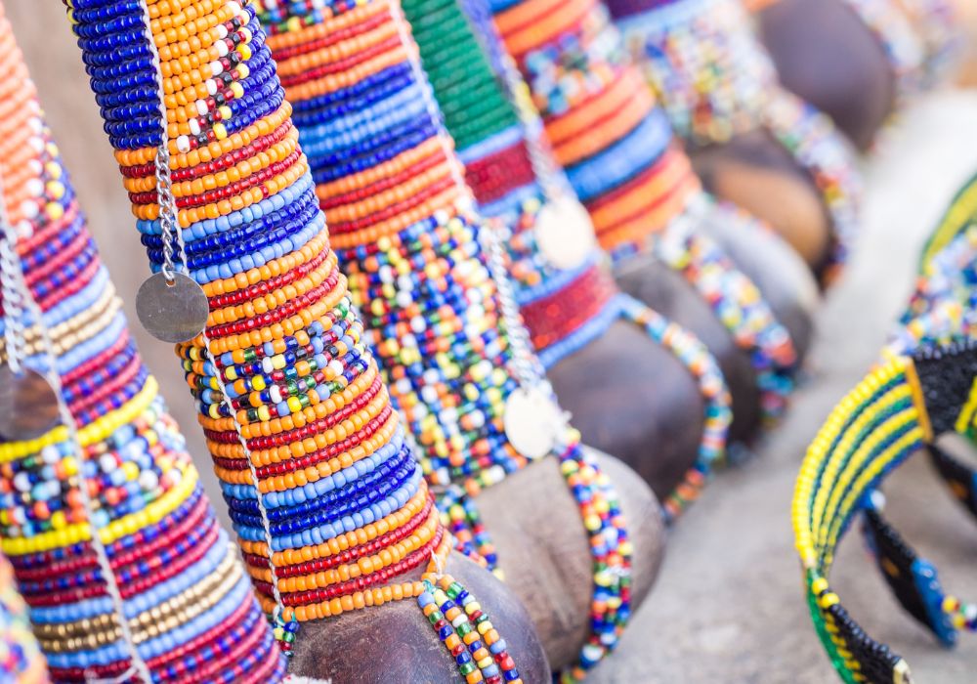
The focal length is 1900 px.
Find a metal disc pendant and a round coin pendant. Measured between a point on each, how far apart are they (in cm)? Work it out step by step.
Metal disc pendant: at (172, 308), depth ≈ 43.3 cm
Round coin pendant: at (531, 422), depth ≈ 52.1 cm
Difference across the image ≈ 8.9 cm
Depth difference = 52.1 - 43.3 = 8.8 cm
Distance = √(difference across the image² + depth difference²) = √(8.9² + 8.8²) = 12.5 cm
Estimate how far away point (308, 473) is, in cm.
45.3
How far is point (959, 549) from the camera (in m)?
0.596
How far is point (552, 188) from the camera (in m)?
0.570
